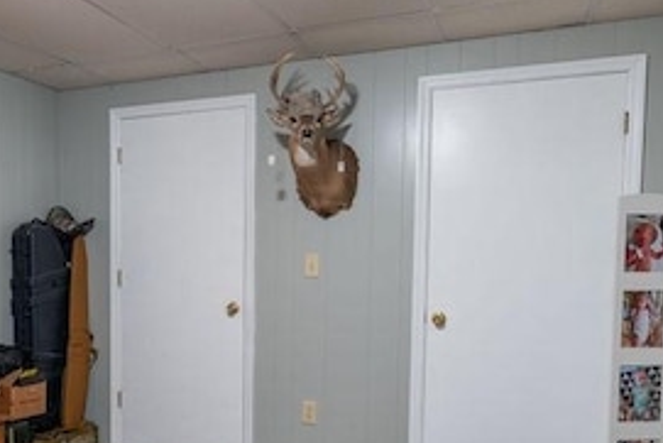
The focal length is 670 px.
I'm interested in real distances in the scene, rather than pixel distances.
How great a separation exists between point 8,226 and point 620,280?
315 centimetres

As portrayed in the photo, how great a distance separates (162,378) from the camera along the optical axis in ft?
12.9

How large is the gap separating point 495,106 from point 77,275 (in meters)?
2.49

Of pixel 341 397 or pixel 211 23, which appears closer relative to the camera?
pixel 211 23

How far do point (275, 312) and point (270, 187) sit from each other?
2.30 feet

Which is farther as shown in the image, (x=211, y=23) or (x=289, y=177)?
(x=289, y=177)

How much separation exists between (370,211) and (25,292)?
2001mm

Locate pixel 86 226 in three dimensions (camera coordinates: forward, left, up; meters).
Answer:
(3.97, 1.53, -0.03)

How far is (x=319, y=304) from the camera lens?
373 centimetres

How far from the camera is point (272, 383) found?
3.77 metres

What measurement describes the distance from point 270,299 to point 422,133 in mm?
1176

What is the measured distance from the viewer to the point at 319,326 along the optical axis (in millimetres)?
3730

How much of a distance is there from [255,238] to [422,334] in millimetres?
1031

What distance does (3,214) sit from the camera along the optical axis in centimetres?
367

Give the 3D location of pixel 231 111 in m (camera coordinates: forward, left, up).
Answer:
(3.89, 0.60, 0.62)

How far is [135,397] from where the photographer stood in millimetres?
3969

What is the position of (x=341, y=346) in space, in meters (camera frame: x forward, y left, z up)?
(3.70, -0.02, -0.69)

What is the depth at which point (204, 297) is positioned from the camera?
3884mm

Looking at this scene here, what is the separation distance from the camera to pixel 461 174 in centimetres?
360

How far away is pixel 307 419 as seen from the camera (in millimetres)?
3711
